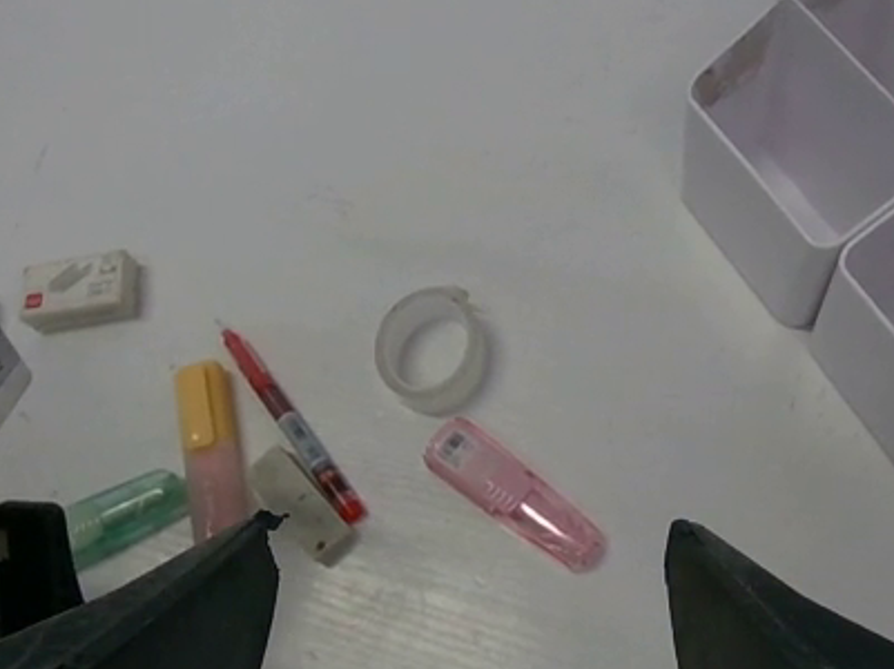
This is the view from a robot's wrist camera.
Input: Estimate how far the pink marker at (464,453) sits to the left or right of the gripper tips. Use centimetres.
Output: Left by 1.1 cm.
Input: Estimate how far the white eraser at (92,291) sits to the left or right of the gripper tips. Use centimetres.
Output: Left by 19.4 cm.
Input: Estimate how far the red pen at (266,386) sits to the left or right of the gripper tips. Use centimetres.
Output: Left by 10.4 cm.
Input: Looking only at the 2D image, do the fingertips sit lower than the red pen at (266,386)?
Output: Yes.
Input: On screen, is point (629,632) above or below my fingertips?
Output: Below.
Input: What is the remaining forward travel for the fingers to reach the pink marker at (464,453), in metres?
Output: Roughly 0.151 m.
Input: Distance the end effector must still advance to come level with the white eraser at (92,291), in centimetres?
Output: Roughly 24.1 cm.
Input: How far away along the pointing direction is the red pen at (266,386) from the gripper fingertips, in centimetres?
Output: Roughly 19.3 cm.
